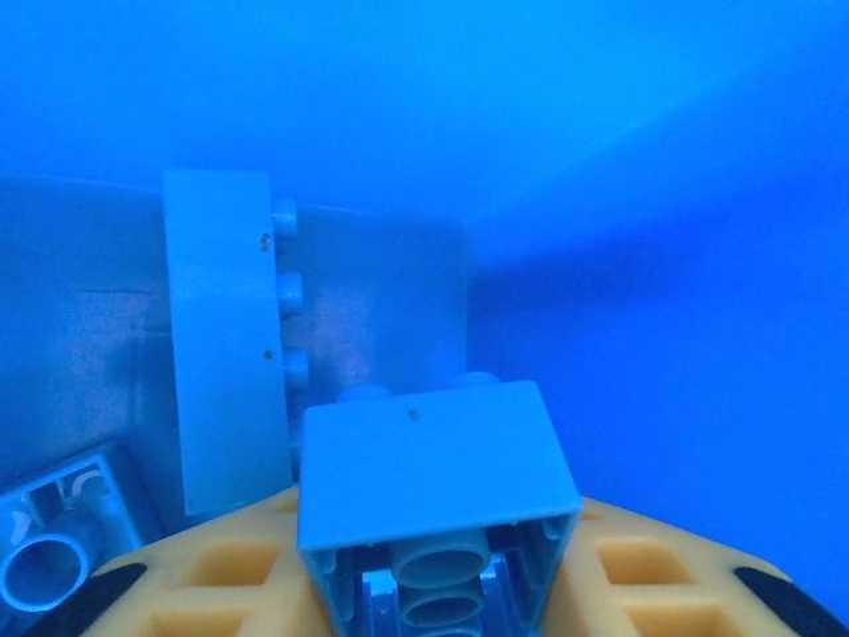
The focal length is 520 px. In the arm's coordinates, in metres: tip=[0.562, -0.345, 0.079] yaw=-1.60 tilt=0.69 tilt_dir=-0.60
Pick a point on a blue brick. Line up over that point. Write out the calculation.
Blue brick: at (431, 479)
Where the gripper would land: (438, 515)
Offset right in the image ≈ -0.015 m
Offset up in the image ≈ 0.013 m
Image right, in the arm's axes = (cos(yaw), sin(yaw)) = (cos(-1.60), sin(-1.60)) = (-0.029, -1.000)
Image up, in the arm's axes = (-sin(yaw), cos(yaw)) = (1.000, -0.029)
Move = offset right × image right + offset up × image up = -0.015 × (-0.029, -1.000) + 0.013 × (1.000, -0.029) = (0.013, 0.015) m
Goal = tip + move = (0.562, -0.345) + (0.013, 0.015) = (0.575, -0.330) m
Distance to move = √(0.013² + 0.015²) = 0.01985 m
Lined up already (within 0.02 m)? 0.01985 < 0.02, so yes
